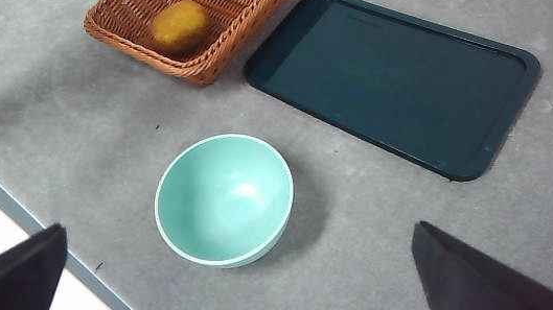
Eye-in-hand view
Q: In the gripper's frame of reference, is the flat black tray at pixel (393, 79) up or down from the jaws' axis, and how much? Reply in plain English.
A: For the arm to point straight at the flat black tray at pixel (393, 79), its up/down shift in the tool frame is 6.0 centimeters down.
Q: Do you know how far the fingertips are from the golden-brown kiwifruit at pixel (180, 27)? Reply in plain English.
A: 43.6 centimeters in a straight line.
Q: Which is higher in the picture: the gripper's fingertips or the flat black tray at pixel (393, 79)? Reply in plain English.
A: In the picture, the flat black tray at pixel (393, 79) appears higher than the gripper's fingertips.
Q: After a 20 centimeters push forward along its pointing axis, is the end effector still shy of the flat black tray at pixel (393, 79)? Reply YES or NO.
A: YES.
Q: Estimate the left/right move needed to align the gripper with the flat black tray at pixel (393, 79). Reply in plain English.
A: For the flat black tray at pixel (393, 79): 15.8 centimeters to the right.
